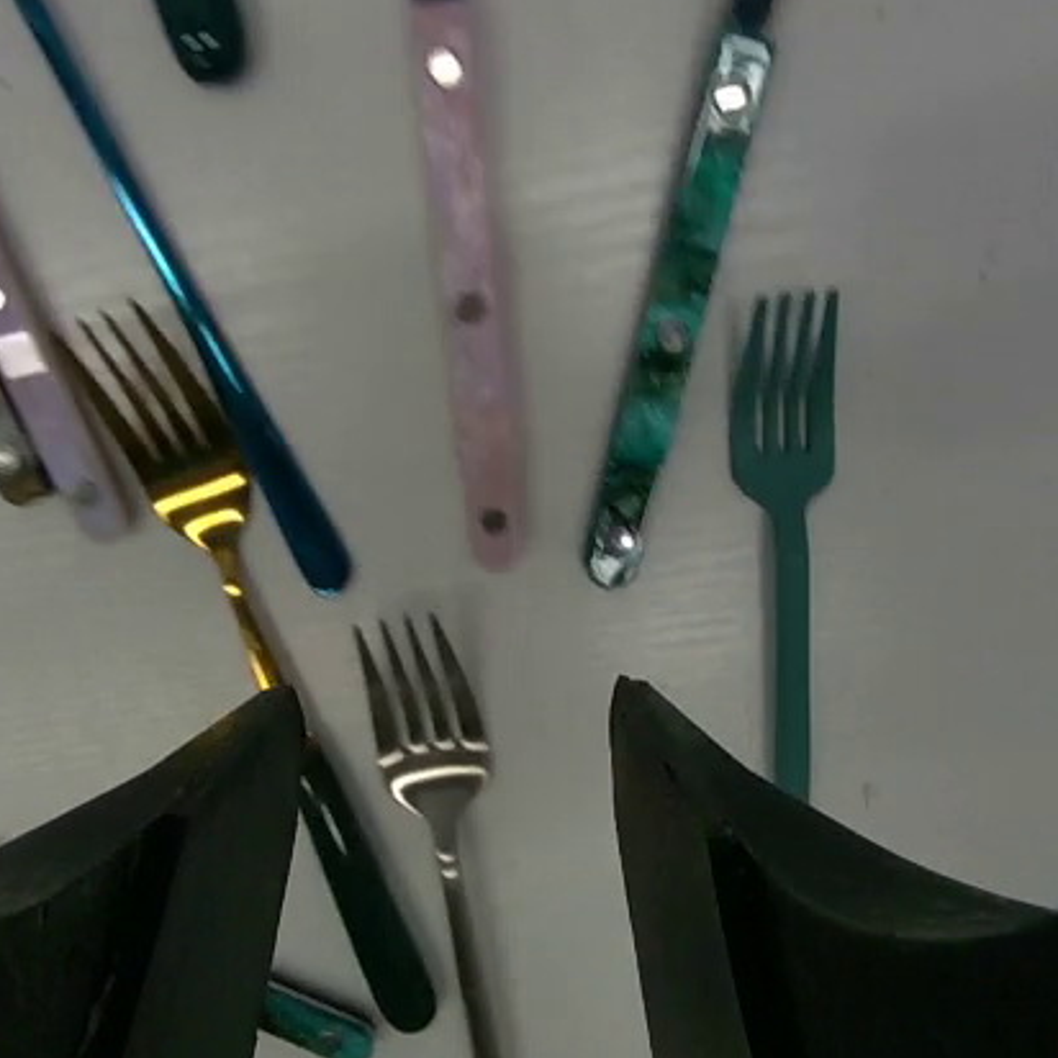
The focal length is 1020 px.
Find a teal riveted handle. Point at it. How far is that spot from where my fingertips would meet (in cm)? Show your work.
Where the fingertips would meet: at (454, 706), depth ~ 14.9 cm
Teal riveted handle: at (196, 3), depth ~ 19.4 cm
Ahead = object depth - fingertip depth = 19.4 - 14.9 = 4.5 cm
Right of the fingertips ~ -5.2 cm
Down from the fingertips ~ -13.0 cm
Straight-line distance = sqrt(ahead**2 + right**2 + down**2) = sqrt(4.5**2 + (-5.2)**2 + (-13.0)**2) = 14.7 cm
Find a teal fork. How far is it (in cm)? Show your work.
Pixel: (784, 373)
Edge pixels: (772, 732), (786, 295)
Size in the image = sqrt((786 - 772)**2 + (732 - 295)**2) = 437 px
Real size ~ 10.2 cm
Depth = focal length * real size / size in the image = 1020 * 10.2 / 437 = 23.8 cm
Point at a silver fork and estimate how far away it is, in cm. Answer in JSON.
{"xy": [430, 735], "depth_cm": 24.5}
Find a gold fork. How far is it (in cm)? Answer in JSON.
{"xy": [181, 445], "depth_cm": 22.4}
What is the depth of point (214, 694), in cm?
24.5
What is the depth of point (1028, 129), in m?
0.20
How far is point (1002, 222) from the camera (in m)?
0.21
